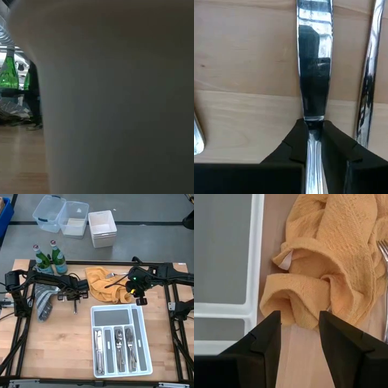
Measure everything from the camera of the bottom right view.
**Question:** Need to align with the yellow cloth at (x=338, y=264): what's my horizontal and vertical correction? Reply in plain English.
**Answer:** To aim the arm at the yellow cloth at (x=338, y=264), jog it 0.057 meters to the right and 0.011 meters up.

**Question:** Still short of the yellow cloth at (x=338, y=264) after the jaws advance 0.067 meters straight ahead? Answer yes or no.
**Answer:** yes

